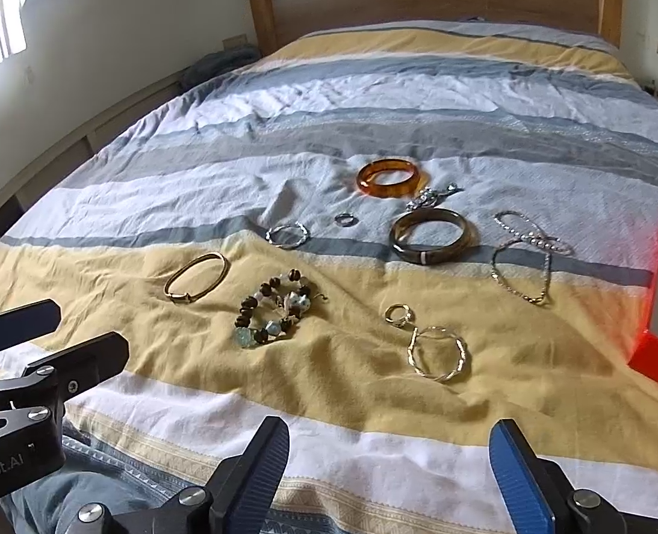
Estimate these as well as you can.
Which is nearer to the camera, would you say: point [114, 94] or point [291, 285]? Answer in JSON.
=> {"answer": "point [291, 285]"}
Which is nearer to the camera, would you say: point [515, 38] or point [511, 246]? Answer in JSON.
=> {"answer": "point [511, 246]"}
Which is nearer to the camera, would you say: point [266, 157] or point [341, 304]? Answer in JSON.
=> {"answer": "point [341, 304]"}
